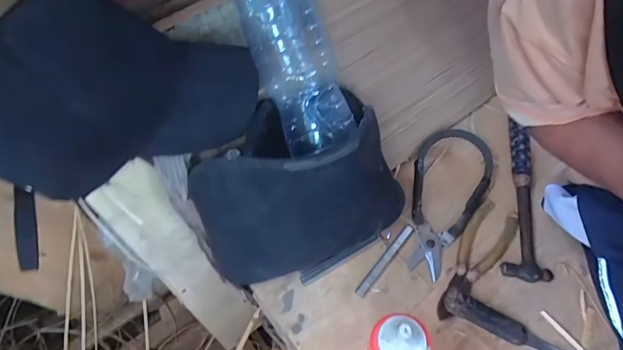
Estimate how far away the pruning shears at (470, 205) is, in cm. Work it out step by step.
Edge pixels: (470, 131), (409, 268)
Physical size parallel to the image plane ≈ 19.9 cm
Apparent size = √((470 - 409)² + (268 - 131)²) = 150 px
Focal length ≈ 380 px
Distance = focal length × physical size / apparent size = 380 × 19.9 / 150 = 50.4 cm
